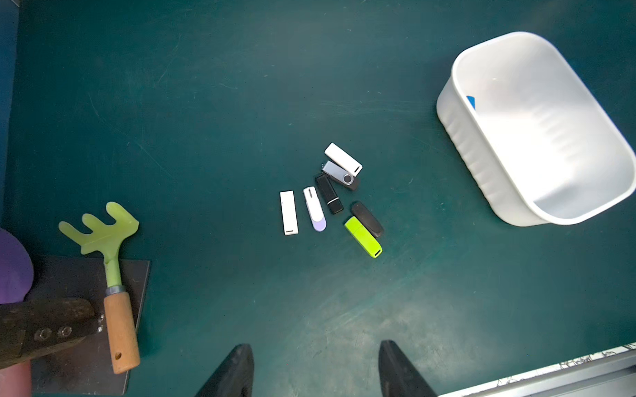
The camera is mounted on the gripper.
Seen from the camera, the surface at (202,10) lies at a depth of 38.9 centimetres.
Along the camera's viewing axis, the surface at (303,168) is 32.8 centimetres out.
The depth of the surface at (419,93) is 36.6 centimetres.
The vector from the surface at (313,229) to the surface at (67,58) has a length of 44.6 centimetres.
